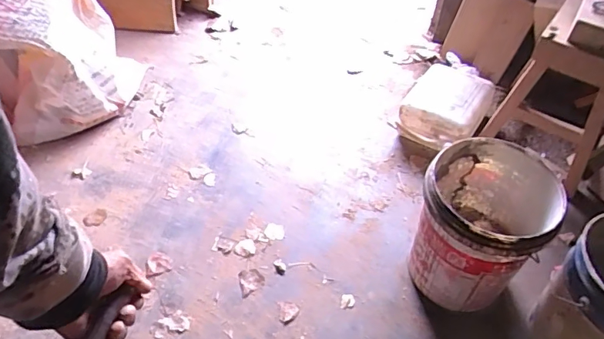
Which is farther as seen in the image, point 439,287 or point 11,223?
point 439,287

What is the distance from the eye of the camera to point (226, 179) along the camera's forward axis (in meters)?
1.615

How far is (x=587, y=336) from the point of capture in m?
1.129

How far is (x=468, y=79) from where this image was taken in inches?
71.01

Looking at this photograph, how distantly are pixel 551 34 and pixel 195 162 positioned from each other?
1.161 meters

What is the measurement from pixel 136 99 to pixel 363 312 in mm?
1201

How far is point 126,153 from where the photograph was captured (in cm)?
171.1

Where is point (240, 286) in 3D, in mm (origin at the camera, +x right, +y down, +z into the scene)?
(-167, 319, 1344)

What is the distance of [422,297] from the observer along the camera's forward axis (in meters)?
1.377

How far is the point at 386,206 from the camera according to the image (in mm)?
1569

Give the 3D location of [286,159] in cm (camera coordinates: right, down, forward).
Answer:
(-5.3, -3.7, 174.7)

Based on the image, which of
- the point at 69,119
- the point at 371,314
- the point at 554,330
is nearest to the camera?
the point at 554,330

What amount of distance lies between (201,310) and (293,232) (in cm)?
34.9

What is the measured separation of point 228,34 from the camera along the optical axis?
7.676 ft

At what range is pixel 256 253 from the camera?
1.421 metres

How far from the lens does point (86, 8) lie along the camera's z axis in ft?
5.982

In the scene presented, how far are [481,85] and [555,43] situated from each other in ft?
1.348

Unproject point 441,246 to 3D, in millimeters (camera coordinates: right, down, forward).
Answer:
(335, 186, 1179)

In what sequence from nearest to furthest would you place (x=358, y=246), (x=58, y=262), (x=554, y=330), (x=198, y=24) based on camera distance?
(x=58, y=262)
(x=554, y=330)
(x=358, y=246)
(x=198, y=24)

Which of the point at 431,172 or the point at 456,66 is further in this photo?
the point at 456,66

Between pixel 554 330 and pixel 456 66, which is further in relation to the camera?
pixel 456 66

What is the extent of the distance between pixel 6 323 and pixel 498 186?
4.406 feet

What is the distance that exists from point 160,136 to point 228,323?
811mm
